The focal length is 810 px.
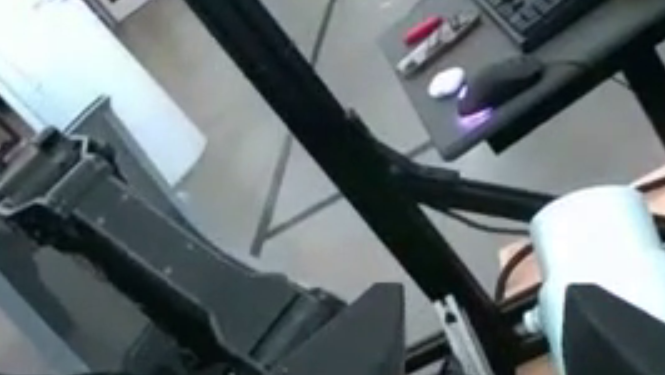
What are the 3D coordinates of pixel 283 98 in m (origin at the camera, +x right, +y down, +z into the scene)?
(-0.035, -0.068, 0.622)

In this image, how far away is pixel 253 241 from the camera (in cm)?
357.7

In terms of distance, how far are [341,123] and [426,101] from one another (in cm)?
55.0

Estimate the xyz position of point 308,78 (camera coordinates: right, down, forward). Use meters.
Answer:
(-0.017, -0.083, 0.622)

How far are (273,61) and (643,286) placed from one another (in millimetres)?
310

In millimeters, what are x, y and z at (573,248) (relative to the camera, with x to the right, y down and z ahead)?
(172, 43, 564)

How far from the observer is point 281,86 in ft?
2.03

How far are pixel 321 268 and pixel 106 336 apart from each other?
1502mm

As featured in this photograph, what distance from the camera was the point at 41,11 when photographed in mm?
4393

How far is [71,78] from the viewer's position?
173.77 inches

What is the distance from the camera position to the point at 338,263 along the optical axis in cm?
293.8

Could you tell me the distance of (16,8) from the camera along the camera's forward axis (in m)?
4.30

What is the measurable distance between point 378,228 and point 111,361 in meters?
1.00

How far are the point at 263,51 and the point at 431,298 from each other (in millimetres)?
262

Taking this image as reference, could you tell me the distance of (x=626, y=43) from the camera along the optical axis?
97.1 cm

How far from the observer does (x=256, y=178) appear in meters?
4.14

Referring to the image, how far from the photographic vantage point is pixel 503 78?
3.355 feet

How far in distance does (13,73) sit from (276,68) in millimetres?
3916
